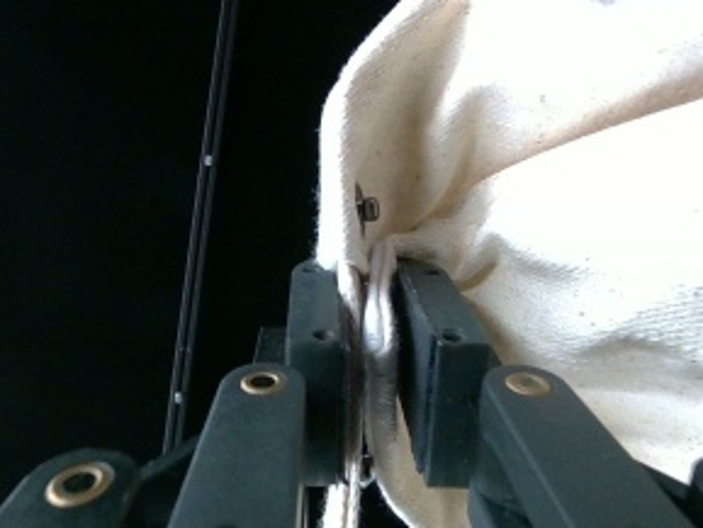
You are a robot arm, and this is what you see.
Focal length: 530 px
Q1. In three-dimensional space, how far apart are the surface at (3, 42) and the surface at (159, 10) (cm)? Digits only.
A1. 33.6

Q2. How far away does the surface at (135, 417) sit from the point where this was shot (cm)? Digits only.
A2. 118.1

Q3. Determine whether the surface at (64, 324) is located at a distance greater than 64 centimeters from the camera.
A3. yes

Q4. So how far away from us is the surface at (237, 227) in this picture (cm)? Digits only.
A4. 124.7

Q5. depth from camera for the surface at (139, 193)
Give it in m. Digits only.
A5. 1.172

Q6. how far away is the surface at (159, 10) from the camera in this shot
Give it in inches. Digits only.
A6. 46.4

